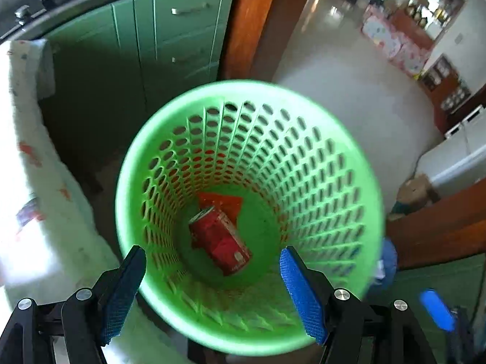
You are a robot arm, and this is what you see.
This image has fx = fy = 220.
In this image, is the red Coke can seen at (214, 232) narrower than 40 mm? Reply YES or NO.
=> NO
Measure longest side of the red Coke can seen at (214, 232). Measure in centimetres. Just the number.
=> 11.7
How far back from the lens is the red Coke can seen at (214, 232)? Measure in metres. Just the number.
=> 0.352
